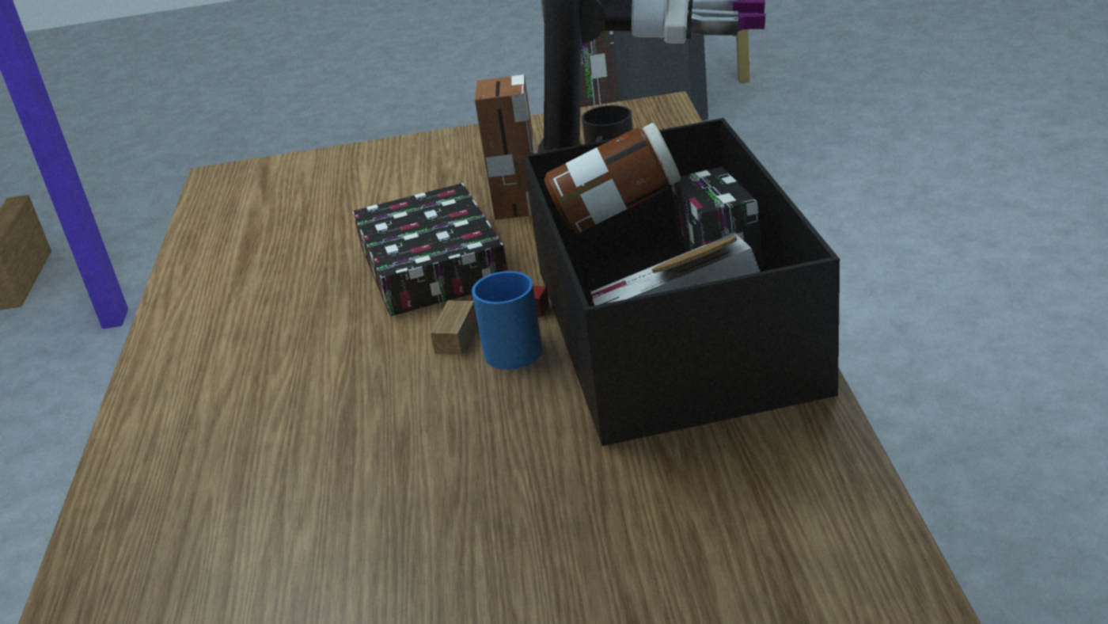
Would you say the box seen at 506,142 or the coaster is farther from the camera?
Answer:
The box.
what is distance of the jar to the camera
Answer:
I'd estimate 1.34 meters.
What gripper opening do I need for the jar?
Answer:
Something like 0.08 meters.
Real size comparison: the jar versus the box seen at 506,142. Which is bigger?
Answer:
The box is larger.
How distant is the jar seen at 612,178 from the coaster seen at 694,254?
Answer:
roughly 0.18 meters
